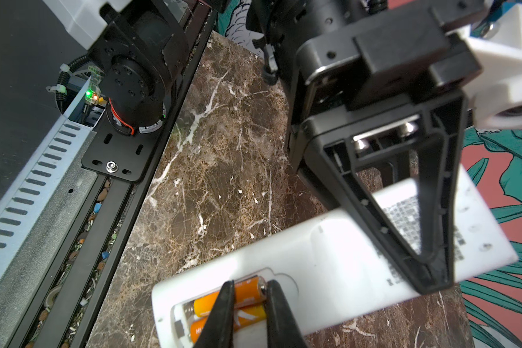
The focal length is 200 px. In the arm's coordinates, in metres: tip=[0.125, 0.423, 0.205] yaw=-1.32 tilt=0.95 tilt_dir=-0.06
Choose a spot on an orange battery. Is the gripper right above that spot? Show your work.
Orange battery: pixel (248, 315)
Where the gripper would land: (243, 291)
Error right in the image ≈ 0.006 m
Error up in the image ≈ -0.011 m
Image right, in the arm's axes = (cos(yaw), sin(yaw)) = (cos(-1.32), sin(-1.32)) = (0.248, -0.969)
Image up, in the arm's axes = (-sin(yaw), cos(yaw)) = (0.969, 0.248)
Move = error right · image right + error up · image up = 0.006 · (0.248, -0.969) + (-0.011) · (0.969, 0.248) = (-0.009, -0.009) m
Goal = tip + move = (0.125, 0.423) + (-0.009, -0.009) = (0.116, 0.414) m
Length of the move = √((-0.009)² + (-0.009)²) = 0.013 m
Lined up (within 0.02 m)? 0.013 < 0.02, so yes
